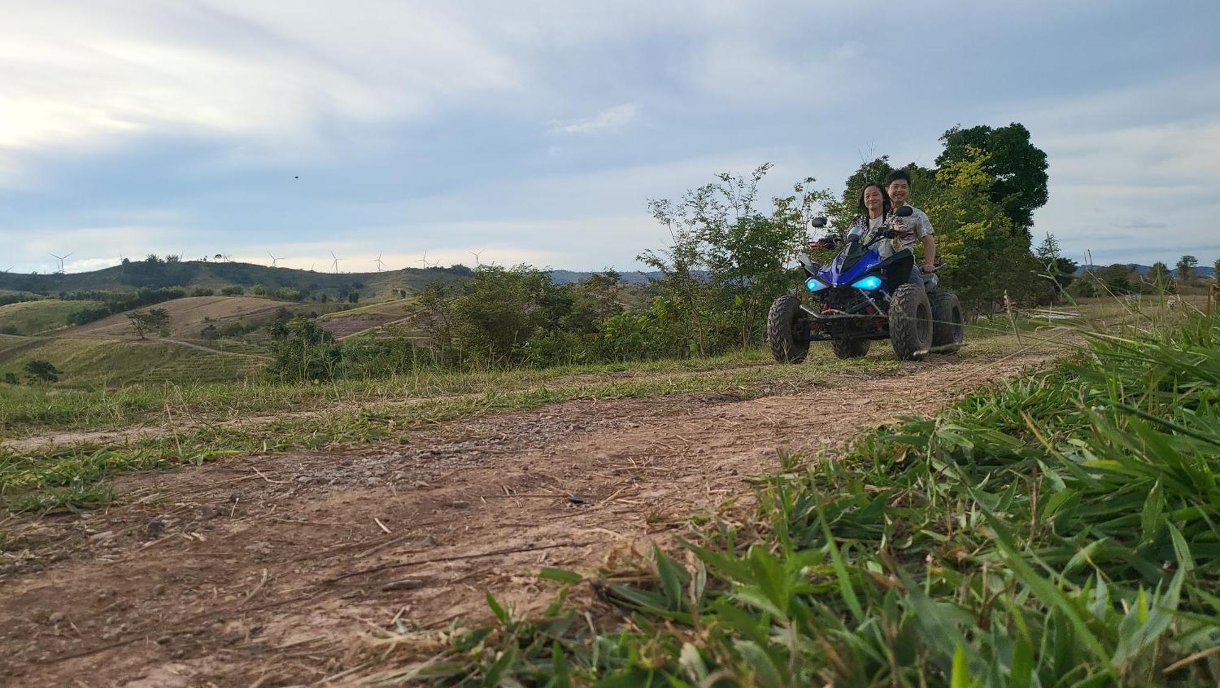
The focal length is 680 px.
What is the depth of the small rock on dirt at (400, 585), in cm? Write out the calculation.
Edge pixels: (381, 587), (423, 582)
Real size ≈ 9.8 cm
Size in the image = √((423 − 381)² + (587 − 582)²) = 42 px
Depth = focal length × real size / size in the image = 680 × 9.8 / 42 = 158.7 cm
